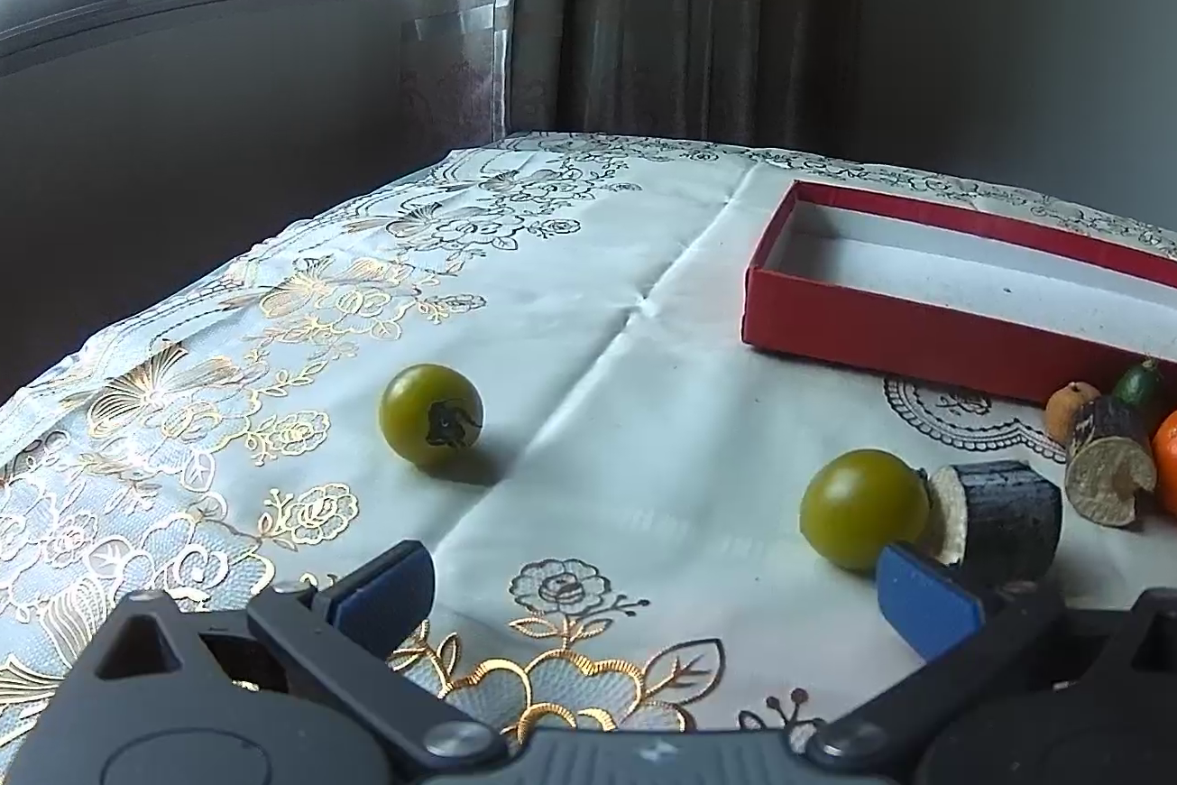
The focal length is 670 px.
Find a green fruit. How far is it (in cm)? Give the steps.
Position in the image: (863, 503)
Edges: (809, 543), (918, 472)
Apparent span = sqrt((918 - 809)^2 + (543 - 472)^2) = 130 px
Actual span ≈ 3.4 cm
Depth = focal length * actual span / apparent span = 670 * 3.4 / 130 = 17.5 cm
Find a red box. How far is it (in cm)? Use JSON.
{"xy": [979, 270], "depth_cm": 38.1}
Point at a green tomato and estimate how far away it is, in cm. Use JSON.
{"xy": [432, 412], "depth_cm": 19.6}
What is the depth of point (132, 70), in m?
0.52
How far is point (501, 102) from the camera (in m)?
0.71
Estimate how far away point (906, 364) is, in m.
0.26
